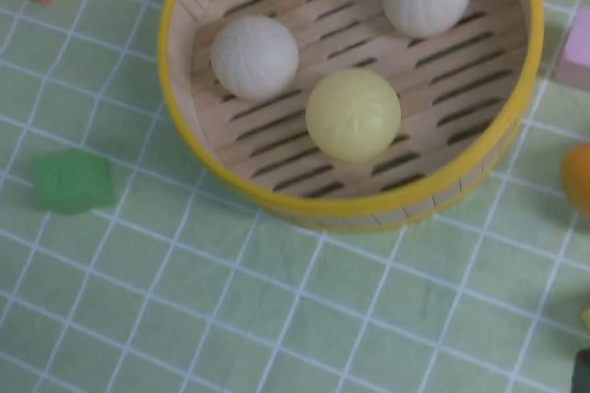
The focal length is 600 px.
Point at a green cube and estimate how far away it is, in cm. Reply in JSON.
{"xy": [73, 176], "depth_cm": 39.2}
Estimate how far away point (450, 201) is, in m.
0.372
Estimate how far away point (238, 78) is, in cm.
35.6
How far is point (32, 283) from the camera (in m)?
0.425
